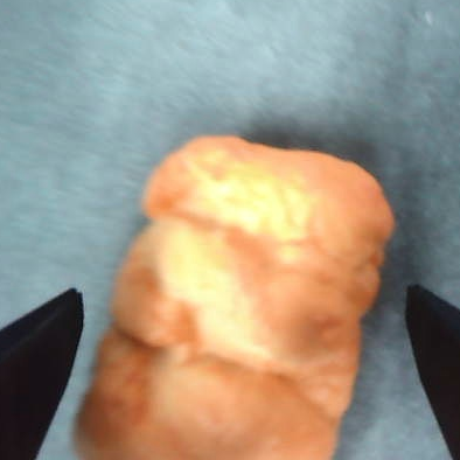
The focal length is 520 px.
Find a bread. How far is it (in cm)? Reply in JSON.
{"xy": [246, 309], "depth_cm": 9.9}
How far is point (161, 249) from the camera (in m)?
0.11
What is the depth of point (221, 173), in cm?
10.9
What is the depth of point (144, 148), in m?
0.15
